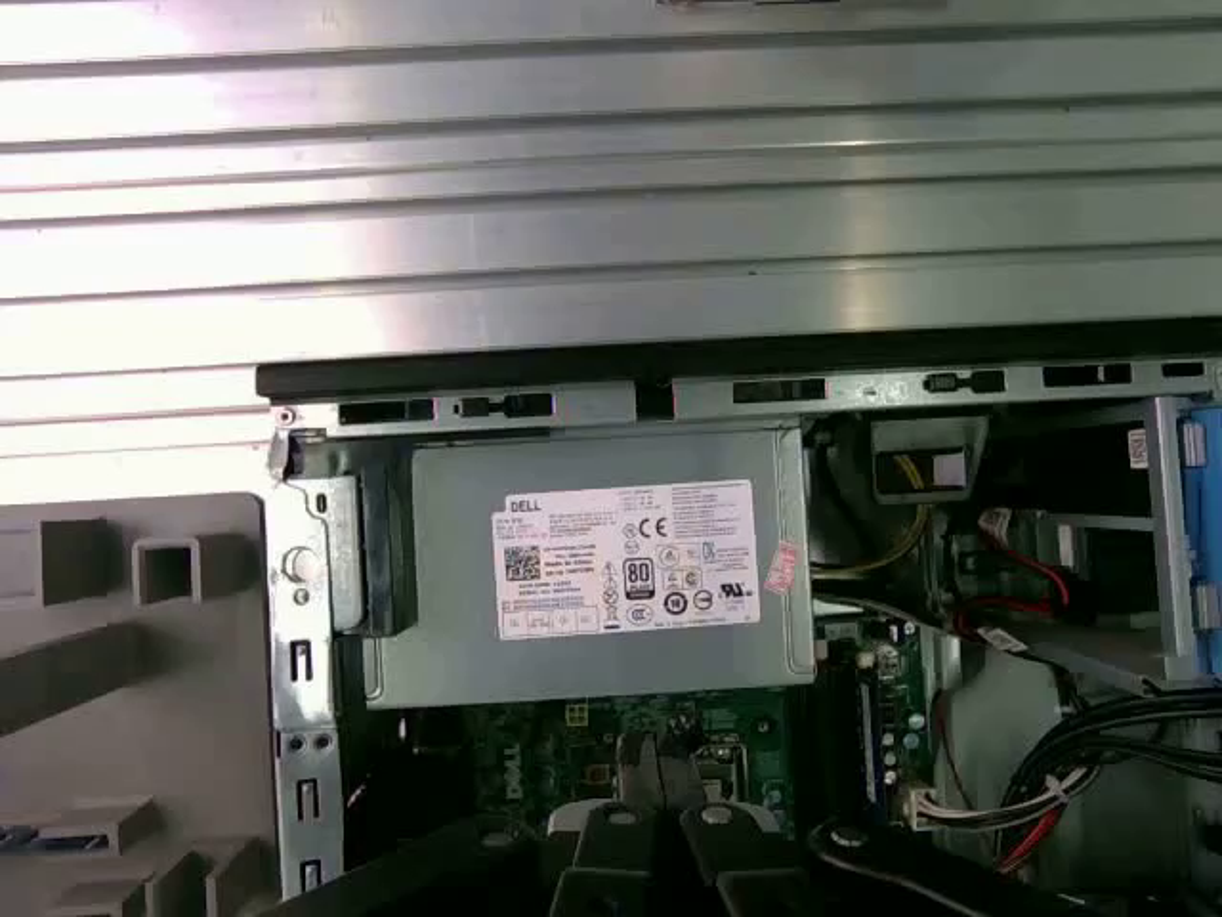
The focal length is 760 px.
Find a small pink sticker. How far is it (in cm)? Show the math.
Position in the image: (783, 568)
Edges: (775, 593), (790, 546)
Span in the image = √((790 − 775)² + (593 − 546)²) = 49 px
True span ≈ 1.5 cm
Depth = focal length × true span / span in the image = 760 × 1.5 / 49 = 23.3 cm
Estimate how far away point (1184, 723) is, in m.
0.306
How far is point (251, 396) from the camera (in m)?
0.378
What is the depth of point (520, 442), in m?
0.224
